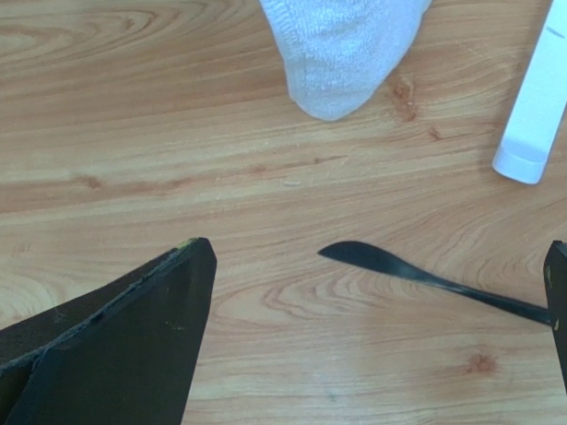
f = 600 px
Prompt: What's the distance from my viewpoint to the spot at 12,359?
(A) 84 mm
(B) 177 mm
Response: A

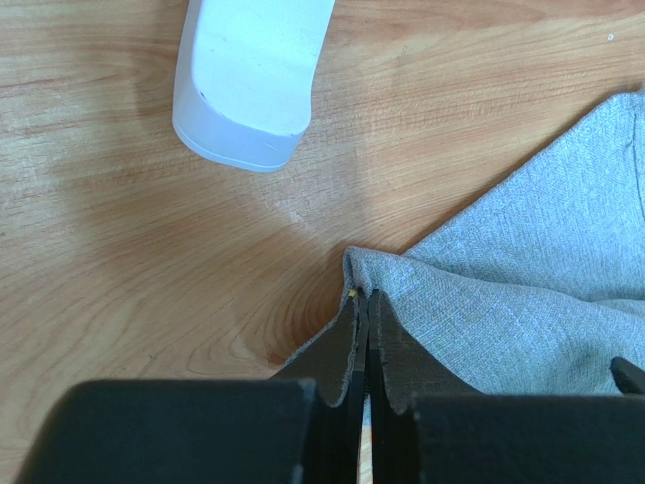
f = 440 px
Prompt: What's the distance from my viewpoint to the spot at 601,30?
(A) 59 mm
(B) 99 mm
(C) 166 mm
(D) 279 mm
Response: C

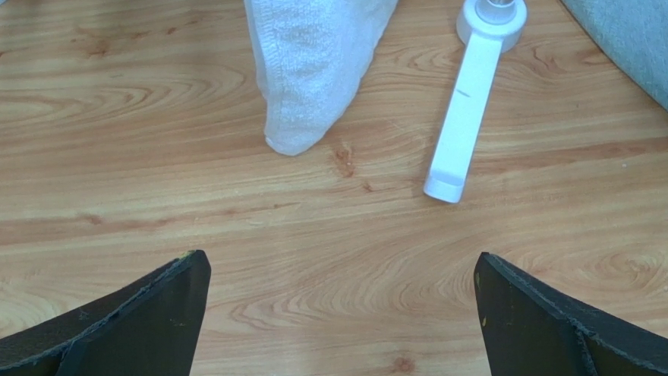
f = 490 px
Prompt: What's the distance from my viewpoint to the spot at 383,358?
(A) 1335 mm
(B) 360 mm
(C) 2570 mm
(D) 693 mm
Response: B

